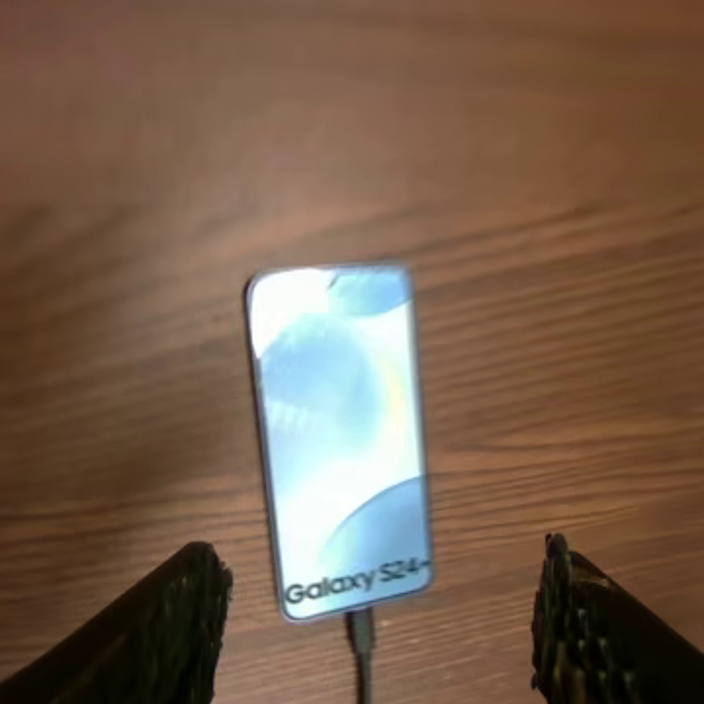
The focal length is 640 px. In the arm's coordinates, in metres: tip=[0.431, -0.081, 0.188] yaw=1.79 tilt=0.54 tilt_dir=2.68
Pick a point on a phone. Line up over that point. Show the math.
Phone: pixel (333, 343)
Where the gripper would land: (227, 409)
Gap right in the picture ≈ 0.046 m
Gap up in the picture ≈ 0.030 m
Picture right, in the arm's axes = (cos(yaw), sin(yaw)) = (cos(1.79), sin(1.79)) = (-0.217, 0.976)
Picture up, in the arm's axes = (-sin(yaw), cos(yaw)) = (-0.976, -0.217)
Move = gap right × picture right + gap up × picture up = 0.046 × (-0.217, 0.976) + 0.030 × (-0.976, -0.217) = (-0.039, 0.038) m
Goal = tip + move = (0.431, -0.081) + (-0.039, 0.038) = (0.392, -0.043) m
Length of the move = √((-0.039)² + 0.038²) = 0.054 m
Lined up to begin with (within 0.02 m)? 0.054 ≥ 0.02, so no
